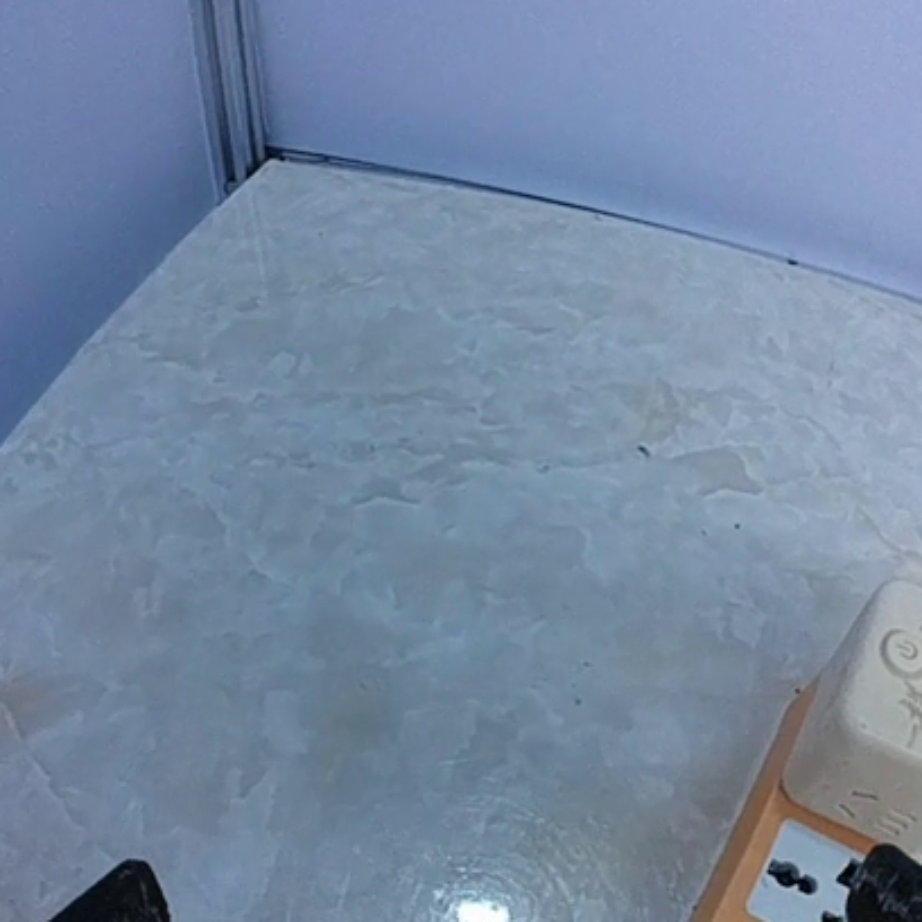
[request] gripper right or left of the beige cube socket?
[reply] left
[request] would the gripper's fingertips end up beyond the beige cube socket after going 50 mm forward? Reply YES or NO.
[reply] NO
